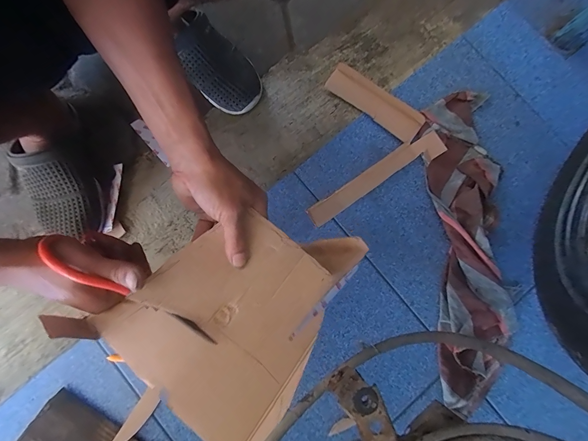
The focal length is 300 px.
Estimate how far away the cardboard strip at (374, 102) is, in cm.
52.2
